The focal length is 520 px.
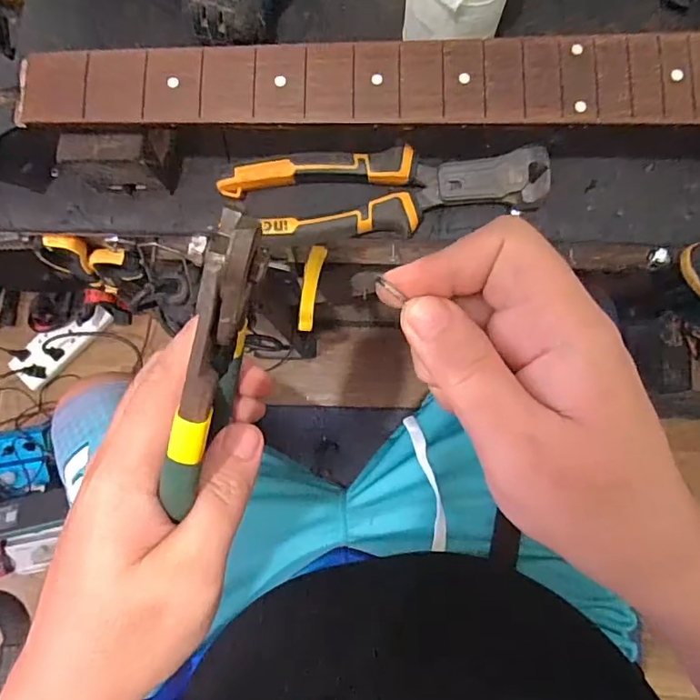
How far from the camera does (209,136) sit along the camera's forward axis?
36.0 cm

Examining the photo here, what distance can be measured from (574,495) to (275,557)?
363mm

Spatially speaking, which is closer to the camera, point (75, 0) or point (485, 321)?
point (485, 321)

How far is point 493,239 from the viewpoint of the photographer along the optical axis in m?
0.181

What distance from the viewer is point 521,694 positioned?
1.147ft

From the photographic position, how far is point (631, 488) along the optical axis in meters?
0.180

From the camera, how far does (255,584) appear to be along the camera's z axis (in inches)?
18.09

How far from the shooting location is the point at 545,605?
0.366 m

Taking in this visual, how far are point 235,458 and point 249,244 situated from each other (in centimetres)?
10.8

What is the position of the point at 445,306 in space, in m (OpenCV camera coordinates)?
(0.035, -0.016, 0.190)

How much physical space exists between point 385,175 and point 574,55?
0.395 ft

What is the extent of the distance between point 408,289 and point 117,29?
351 millimetres

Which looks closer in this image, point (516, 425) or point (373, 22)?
point (516, 425)

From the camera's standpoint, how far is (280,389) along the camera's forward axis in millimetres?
1071

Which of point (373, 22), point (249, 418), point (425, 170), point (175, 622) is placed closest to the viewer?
point (175, 622)

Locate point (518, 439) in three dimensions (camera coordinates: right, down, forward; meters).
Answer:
(0.056, 0.030, 0.174)

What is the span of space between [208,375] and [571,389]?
0.396 feet

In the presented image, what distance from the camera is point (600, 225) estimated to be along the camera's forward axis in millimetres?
347

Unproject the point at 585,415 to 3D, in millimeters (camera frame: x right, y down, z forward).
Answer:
(76, 21, 169)

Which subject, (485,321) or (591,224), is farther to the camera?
(591,224)

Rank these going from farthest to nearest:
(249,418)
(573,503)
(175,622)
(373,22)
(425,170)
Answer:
(373,22) > (425,170) > (249,418) > (175,622) > (573,503)

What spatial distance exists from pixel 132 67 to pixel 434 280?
0.227 m

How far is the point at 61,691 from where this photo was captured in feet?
0.675
